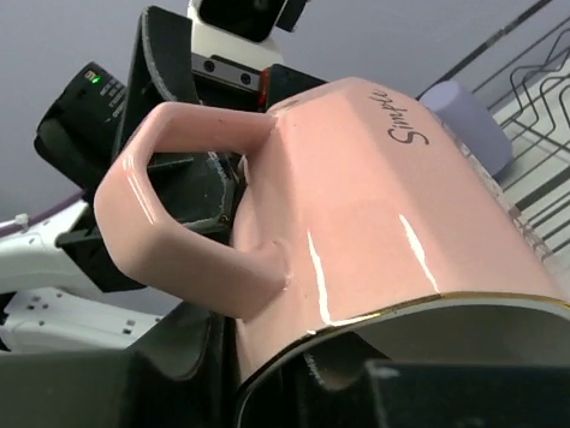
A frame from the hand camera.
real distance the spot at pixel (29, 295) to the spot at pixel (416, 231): 0.476m
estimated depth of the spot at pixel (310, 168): 0.111m
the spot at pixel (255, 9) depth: 0.244m
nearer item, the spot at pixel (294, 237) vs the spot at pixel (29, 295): the spot at pixel (294, 237)
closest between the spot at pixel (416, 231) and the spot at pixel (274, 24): the spot at pixel (416, 231)
